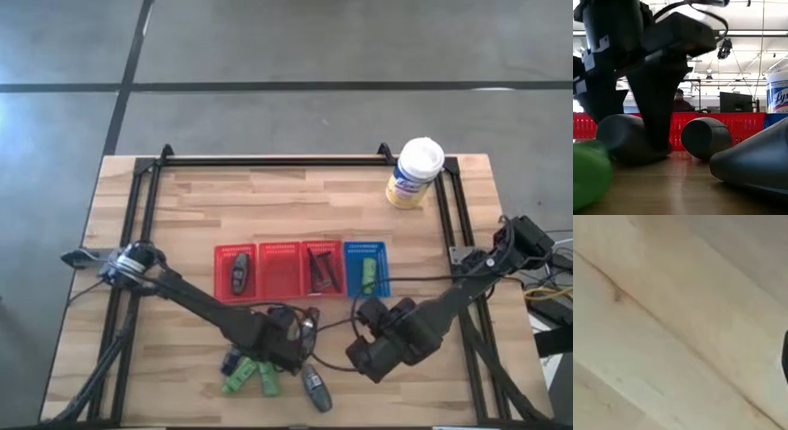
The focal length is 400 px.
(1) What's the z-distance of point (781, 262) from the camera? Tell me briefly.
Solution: Close to 21.0 cm.
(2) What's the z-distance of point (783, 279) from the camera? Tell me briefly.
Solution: Close to 21.2 cm.
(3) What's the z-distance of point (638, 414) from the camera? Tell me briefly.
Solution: Close to 22.3 cm.
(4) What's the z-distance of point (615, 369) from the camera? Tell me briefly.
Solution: Close to 21.7 cm.
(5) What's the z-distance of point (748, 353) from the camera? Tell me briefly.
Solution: Close to 21.9 cm.
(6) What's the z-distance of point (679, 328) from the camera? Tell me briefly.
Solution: Close to 21.4 cm.
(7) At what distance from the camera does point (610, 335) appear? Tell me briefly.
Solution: Estimated at 21.3 cm.
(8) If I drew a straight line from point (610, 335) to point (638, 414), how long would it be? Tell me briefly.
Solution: About 4.5 cm.
